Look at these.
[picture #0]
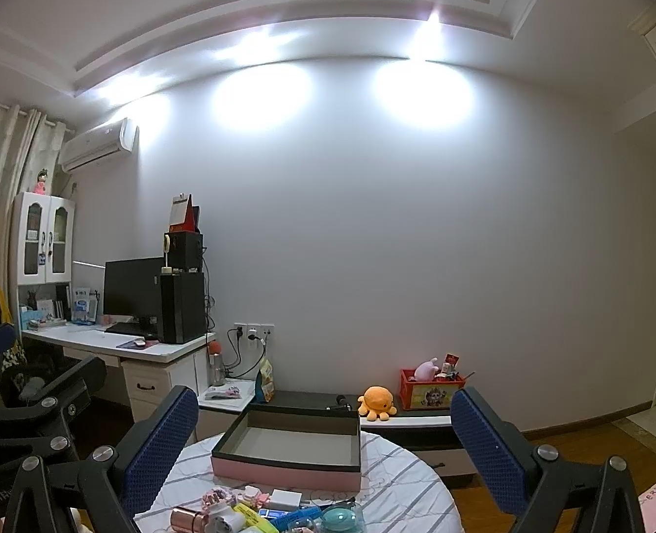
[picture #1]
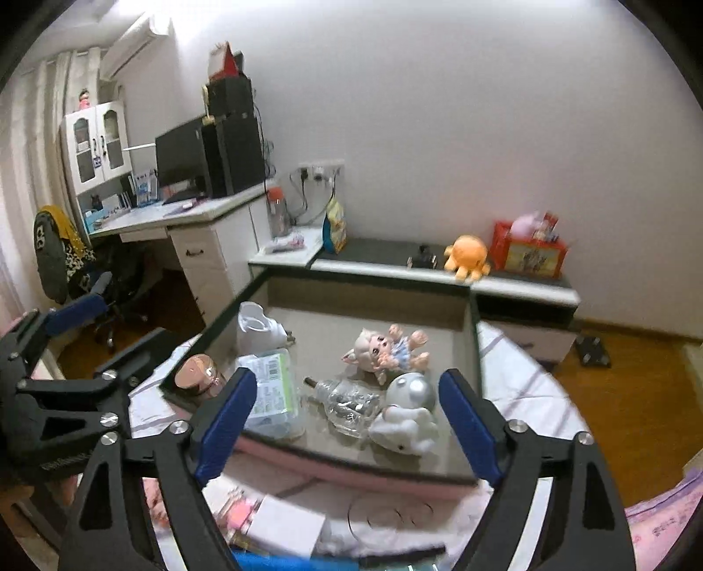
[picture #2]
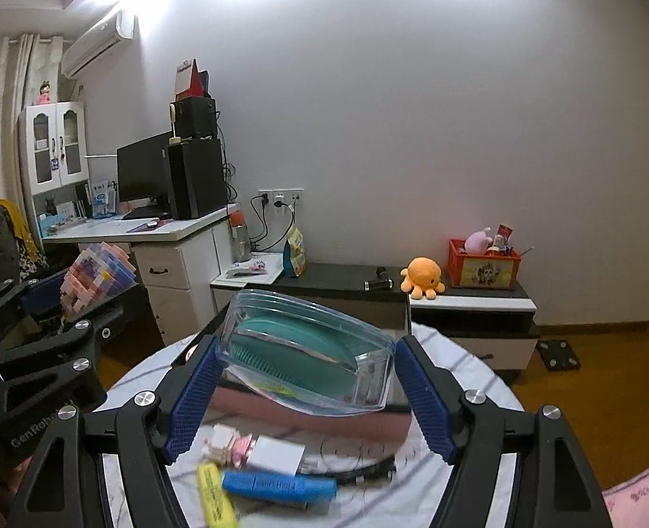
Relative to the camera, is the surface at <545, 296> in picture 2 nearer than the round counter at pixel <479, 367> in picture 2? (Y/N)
N.
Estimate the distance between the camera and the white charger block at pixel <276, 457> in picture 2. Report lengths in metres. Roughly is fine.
0.2 metres, roughly.
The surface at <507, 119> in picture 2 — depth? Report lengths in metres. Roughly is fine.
Roughly 1.1 metres.
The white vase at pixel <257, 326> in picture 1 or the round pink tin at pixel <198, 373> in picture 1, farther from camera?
the white vase
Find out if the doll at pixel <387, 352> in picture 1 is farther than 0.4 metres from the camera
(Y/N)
N.
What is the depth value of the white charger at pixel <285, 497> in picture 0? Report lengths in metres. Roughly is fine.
Roughly 0.4 metres from the viewpoint.
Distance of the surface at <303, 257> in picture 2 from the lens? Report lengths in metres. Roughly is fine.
The surface at <303, 257> in picture 2 sits about 1.5 metres away.
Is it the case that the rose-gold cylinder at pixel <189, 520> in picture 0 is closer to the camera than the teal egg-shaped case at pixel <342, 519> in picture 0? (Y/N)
Y.
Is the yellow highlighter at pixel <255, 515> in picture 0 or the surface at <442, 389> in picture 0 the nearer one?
Closer: the yellow highlighter at pixel <255, 515> in picture 0
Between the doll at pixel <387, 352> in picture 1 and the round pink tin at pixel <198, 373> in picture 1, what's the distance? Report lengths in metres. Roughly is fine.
Looks like 0.2 metres.
